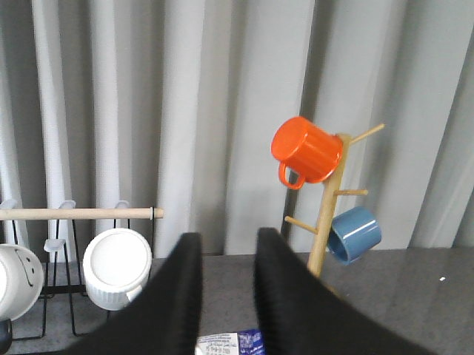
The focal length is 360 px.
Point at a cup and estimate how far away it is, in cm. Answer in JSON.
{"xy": [117, 255], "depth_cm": 42.0}
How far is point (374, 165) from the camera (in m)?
0.69
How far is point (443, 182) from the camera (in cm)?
71.7
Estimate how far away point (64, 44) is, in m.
0.52
